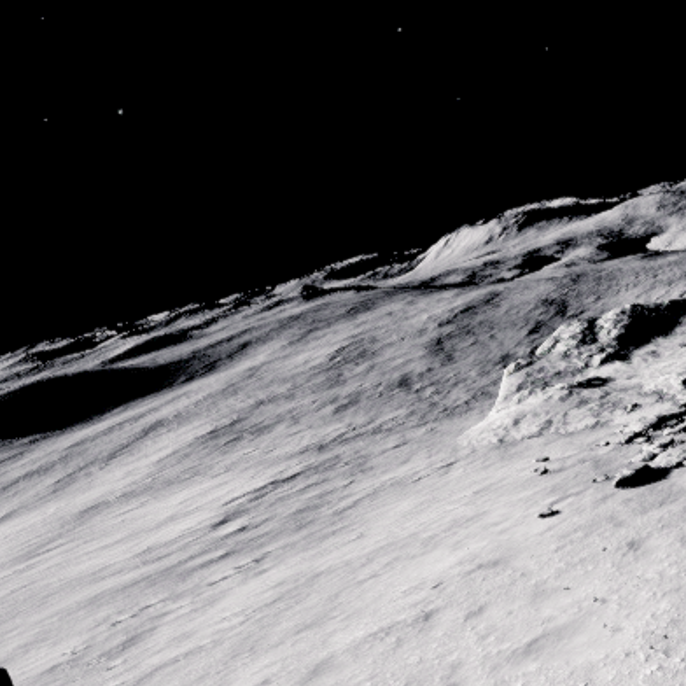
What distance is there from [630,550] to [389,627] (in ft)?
15.8

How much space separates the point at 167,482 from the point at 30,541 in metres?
10.1

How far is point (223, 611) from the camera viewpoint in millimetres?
15909

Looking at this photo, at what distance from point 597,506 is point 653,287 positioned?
6777 centimetres

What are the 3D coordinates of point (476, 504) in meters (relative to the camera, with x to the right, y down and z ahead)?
(4.46, 5.33, 17.93)

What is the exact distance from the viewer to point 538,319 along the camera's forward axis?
241 feet

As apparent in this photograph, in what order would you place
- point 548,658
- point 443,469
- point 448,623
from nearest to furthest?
point 548,658 < point 448,623 < point 443,469

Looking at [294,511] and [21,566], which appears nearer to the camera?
[294,511]

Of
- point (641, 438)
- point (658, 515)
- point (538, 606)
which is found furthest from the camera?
point (641, 438)

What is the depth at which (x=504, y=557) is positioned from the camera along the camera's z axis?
1209cm

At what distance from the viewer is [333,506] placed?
25.7 m

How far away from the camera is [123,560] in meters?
28.2

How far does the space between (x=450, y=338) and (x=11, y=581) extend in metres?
58.1

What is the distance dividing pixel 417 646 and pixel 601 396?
2349cm

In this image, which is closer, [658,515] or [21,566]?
[658,515]

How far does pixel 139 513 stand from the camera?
40.9m

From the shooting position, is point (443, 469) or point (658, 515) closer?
point (658, 515)

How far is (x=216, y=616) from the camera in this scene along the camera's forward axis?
1566cm

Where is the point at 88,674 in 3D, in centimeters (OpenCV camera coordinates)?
(-608, 814, 1481)

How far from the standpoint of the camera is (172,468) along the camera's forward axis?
5748cm

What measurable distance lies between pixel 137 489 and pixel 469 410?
99.7ft

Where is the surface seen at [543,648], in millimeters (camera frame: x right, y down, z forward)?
(2928, 4435, 7807)

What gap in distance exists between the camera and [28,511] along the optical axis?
64077mm
